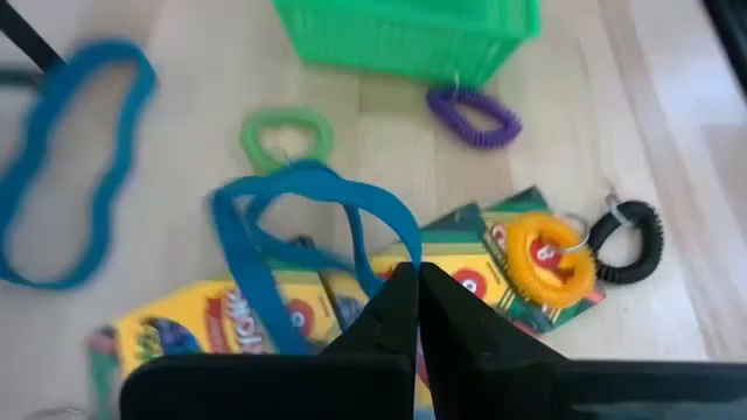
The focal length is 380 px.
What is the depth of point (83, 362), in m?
0.18
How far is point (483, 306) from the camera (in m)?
0.08
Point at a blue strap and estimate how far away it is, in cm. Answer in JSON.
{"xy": [105, 51], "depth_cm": 24.5}
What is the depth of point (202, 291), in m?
0.18
